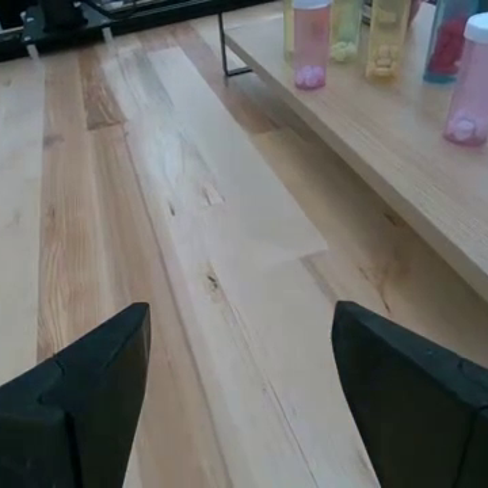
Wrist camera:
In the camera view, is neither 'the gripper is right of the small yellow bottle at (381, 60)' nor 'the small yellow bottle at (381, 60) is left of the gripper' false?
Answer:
no
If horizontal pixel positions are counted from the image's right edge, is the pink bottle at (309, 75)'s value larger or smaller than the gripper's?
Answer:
smaller
